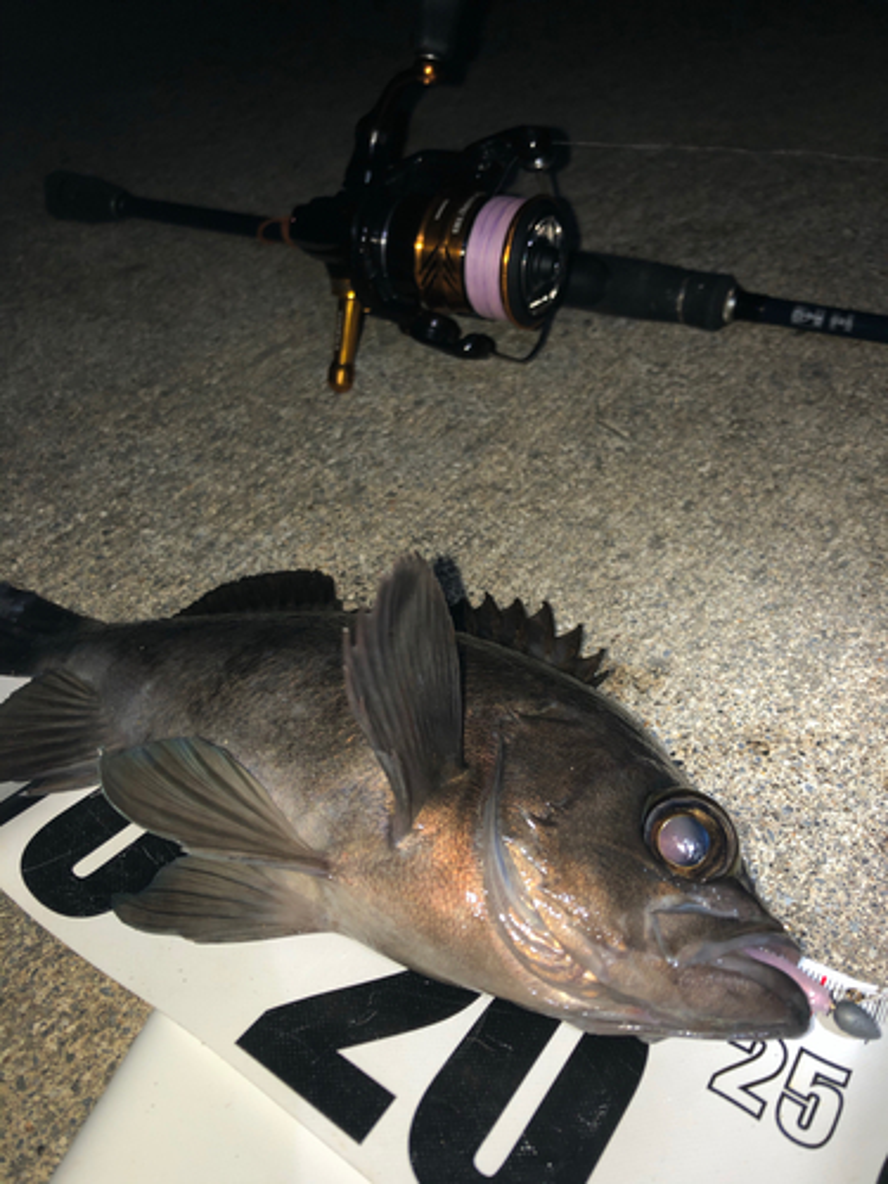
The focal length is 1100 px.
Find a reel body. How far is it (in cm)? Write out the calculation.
Position in the image: (436, 233)
Edges: (294, 242), (567, 223)
Size in the image = √((567 - 294)² + (242 - 223)²) = 274 px
True size ≈ 9.3 cm
Distance from the camera = focal length × true size / size in the image = 1100 × 9.3 / 274 = 37.3 cm
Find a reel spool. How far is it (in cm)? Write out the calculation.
Position in the image: (491, 256)
Edges: (413, 247), (564, 268)
Size in the image = √((564 - 413)² + (268 - 247)²) = 152 px
True size ≈ 5.1 cm
Distance from the camera = focal length × true size / size in the image = 1100 × 5.1 / 152 = 36.9 cm
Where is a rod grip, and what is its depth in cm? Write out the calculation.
Position in the image: (650, 290)
Edges: (569, 278), (730, 304)
Size in the image = √((730 - 569)² + (304 - 278)²) = 163 px
True size ≈ 5.9 cm
Distance from the camera = focal length × true size / size in the image = 1100 × 5.9 / 163 = 39.8 cm
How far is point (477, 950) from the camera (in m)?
0.240
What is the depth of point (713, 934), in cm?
22.8
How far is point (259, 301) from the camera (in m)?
0.478
